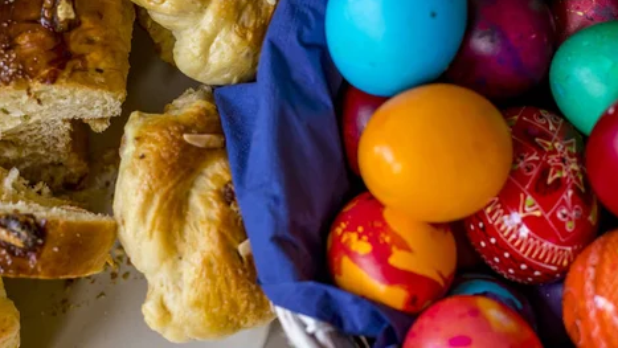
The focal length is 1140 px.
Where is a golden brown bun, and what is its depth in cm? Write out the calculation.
Location: (185, 224)
Edges: (167, 107), (212, 338)
Apparent size = √((212 - 167)² + (338 - 107)²) = 235 px
Real size ≈ 8.4 cm
Distance from the camera = focal length · real size / apparent size = 1140 · 8.4 / 235 = 40.7 cm
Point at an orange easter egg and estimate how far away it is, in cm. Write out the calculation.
Location: (436, 152)
Edges: (359, 160), (512, 144)
Apparent size = √((512 - 359)² + (160 - 144)²) = 154 px
Real size ≈ 4.8 cm
Distance from the camera = focal length · real size / apparent size = 1140 · 4.8 / 154 = 35.5 cm
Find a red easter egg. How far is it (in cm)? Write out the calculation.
Location: (537, 203)
Edges: (523, 282), (555, 114)
Apparent size = √((555 - 523)² + (282 - 114)²) = 171 px
Real size ≈ 5.5 cm
Distance from the camera = focal length · real size / apparent size = 1140 · 5.5 / 171 = 36.7 cm
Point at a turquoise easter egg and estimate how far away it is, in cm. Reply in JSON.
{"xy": [397, 13], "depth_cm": 36.1}
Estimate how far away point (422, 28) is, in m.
0.362
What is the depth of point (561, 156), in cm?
37.0
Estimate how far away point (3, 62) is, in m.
0.413
